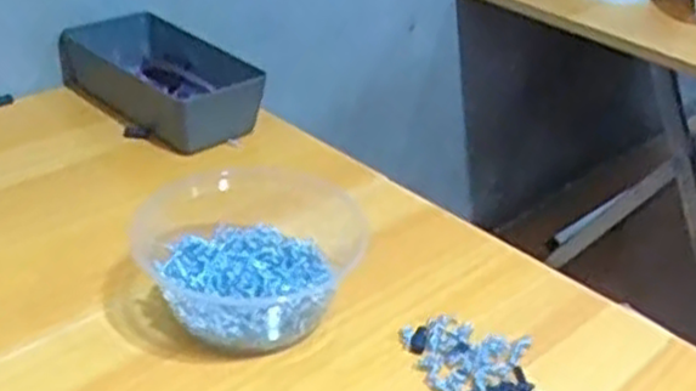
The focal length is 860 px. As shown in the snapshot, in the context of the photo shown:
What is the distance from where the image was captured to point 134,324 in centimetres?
51.5

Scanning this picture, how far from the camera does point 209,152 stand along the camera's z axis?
0.679m

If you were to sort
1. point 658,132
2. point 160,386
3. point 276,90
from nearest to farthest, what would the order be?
point 160,386
point 276,90
point 658,132

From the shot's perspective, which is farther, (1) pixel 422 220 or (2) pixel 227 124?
(2) pixel 227 124

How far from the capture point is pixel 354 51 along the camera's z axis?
1035 mm

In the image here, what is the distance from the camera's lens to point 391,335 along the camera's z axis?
52.6 cm

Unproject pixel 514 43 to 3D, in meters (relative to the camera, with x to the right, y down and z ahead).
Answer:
(0.221, -0.203, 1.135)

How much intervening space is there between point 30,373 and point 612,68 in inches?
32.46

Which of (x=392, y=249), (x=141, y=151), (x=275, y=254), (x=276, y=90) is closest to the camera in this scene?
(x=275, y=254)

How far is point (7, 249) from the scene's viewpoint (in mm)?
569

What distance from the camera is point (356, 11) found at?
3.331 feet

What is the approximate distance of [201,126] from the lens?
679 mm

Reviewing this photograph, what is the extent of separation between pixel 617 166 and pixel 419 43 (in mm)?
355

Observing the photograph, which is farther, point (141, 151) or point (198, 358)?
point (141, 151)

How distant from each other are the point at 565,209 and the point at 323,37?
55.9 centimetres

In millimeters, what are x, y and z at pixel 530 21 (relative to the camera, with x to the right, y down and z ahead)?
(229, -220, 1075)

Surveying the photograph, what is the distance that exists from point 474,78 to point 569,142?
6.69 inches

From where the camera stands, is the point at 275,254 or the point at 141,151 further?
the point at 141,151

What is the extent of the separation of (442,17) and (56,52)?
0.552 m

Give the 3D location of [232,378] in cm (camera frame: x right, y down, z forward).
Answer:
(-6.4, 10.2, 48.3)

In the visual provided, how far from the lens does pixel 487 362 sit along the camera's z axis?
49.9 cm

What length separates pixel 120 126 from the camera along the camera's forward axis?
0.720 metres

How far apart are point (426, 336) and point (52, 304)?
228mm
